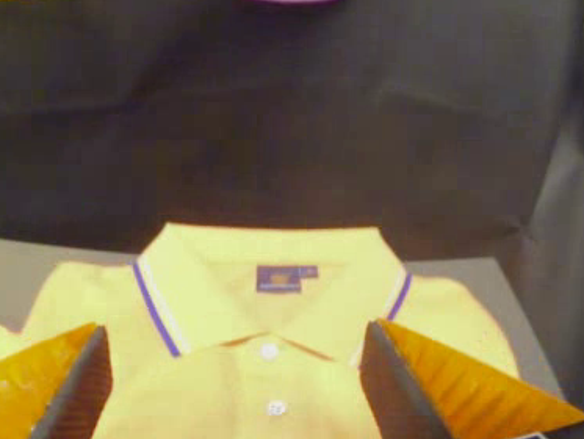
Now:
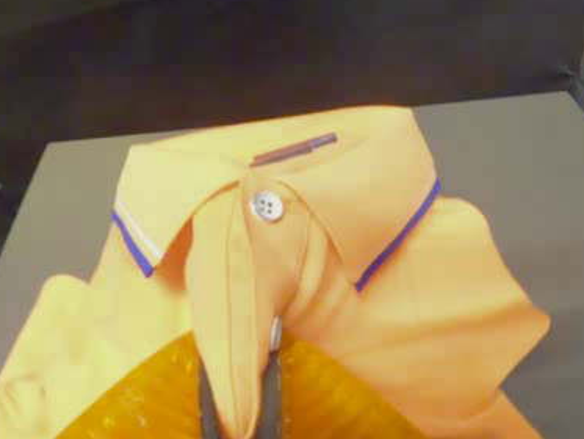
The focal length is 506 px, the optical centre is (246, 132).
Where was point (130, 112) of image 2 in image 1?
[79, 214]
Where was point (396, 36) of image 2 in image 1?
[352, 175]
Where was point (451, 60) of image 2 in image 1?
[404, 203]
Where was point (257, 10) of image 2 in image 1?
[218, 134]
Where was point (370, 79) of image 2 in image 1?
[319, 213]
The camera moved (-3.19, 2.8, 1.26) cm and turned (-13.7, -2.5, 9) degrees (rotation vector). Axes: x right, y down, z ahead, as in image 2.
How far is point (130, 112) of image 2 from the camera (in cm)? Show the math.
Match in image 1: (79, 214)
Lens distortion: too large to triangulate
Depth by eye: about 70.3 cm
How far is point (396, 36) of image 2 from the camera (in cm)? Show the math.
Match in image 1: (352, 175)
Lens distortion: too large to triangulate
Depth by eye: about 62.5 cm
